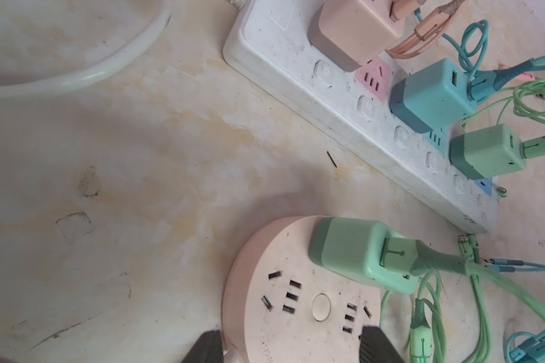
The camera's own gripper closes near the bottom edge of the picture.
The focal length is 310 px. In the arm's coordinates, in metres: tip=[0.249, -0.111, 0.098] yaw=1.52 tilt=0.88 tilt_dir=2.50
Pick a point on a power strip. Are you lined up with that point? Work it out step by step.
Power strip: at (275, 15)
Going straight down, the gripper lands at: (198, 306)
Offset right in the picture ≈ 0.027 m
Offset up in the picture ≈ 0.160 m
Picture right, in the arm's axes = (cos(yaw), sin(yaw)) = (cos(1.52), sin(1.52)) = (0.051, 0.999)
Picture up, in the arm's axes = (-sin(yaw), cos(yaw)) = (-0.999, 0.051)
Move = offset right * picture right + offset up * picture up = 0.027 * (0.051, 0.999) + 0.160 * (-0.999, 0.051) = (-0.158, 0.035) m
Target = tip + move = (0.249, -0.111) + (-0.158, 0.035) = (0.091, -0.076) m
Length of the move = sqrt((-0.158)^2 + 0.035^2) = 0.162 m
Lined up (within 0.02 m)? 0.162 >= 0.02, so no
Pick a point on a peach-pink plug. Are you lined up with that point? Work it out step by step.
Peach-pink plug: at (360, 20)
Going straight down, the gripper lands at: (198, 306)
Offset right in the picture ≈ 0.063 m
Offset up in the picture ≈ 0.147 m
Picture right, in the arm's axes = (cos(yaw), sin(yaw)) = (cos(1.52), sin(1.52)) = (0.051, 0.999)
Picture up, in the arm's axes = (-sin(yaw), cos(yaw)) = (-0.999, 0.051)
Move = offset right * picture right + offset up * picture up = 0.063 * (0.051, 0.999) + 0.147 * (-0.999, 0.051) = (-0.144, 0.070) m
Target = tip + move = (0.249, -0.111) + (-0.144, 0.070) = (0.105, -0.041) m
Length of the move = sqrt((-0.144)^2 + 0.070^2) = 0.160 m
Lined up (within 0.02 m)? 0.160 >= 0.02, so no
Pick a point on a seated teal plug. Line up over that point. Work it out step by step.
Seated teal plug: at (431, 95)
Going straight down, the gripper lands at: (198, 306)
Offset right in the picture ≈ 0.135 m
Offset up in the picture ≈ 0.125 m
Picture right, in the arm's axes = (cos(yaw), sin(yaw)) = (cos(1.52), sin(1.52)) = (0.051, 0.999)
Picture up, in the arm's axes = (-sin(yaw), cos(yaw)) = (-0.999, 0.051)
Move = offset right * picture right + offset up * picture up = 0.135 * (0.051, 0.999) + 0.125 * (-0.999, 0.051) = (-0.118, 0.141) m
Target = tip + move = (0.249, -0.111) + (-0.118, 0.141) = (0.131, 0.030) m
Length of the move = sqrt((-0.118)^2 + 0.141^2) = 0.184 m
Lined up before moving (within 0.02 m)? 0.184 >= 0.02, so no
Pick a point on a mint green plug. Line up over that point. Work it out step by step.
Mint green plug: at (485, 153)
Going straight down, the gripper lands at: (198, 306)
Offset right in the picture ≈ 0.214 m
Offset up in the picture ≈ 0.100 m
Picture right, in the arm's axes = (cos(yaw), sin(yaw)) = (cos(1.52), sin(1.52)) = (0.051, 0.999)
Picture up, in the arm's axes = (-sin(yaw), cos(yaw)) = (-0.999, 0.051)
Move = offset right * picture right + offset up * picture up = 0.214 * (0.051, 0.999) + 0.100 * (-0.999, 0.051) = (-0.089, 0.219) m
Target = tip + move = (0.249, -0.111) + (-0.089, 0.219) = (0.160, 0.108) m
Length of the move = sqrt((-0.089)^2 + 0.219^2) = 0.236 m
Lined up before moving (within 0.02 m)? 0.236 >= 0.02, so no
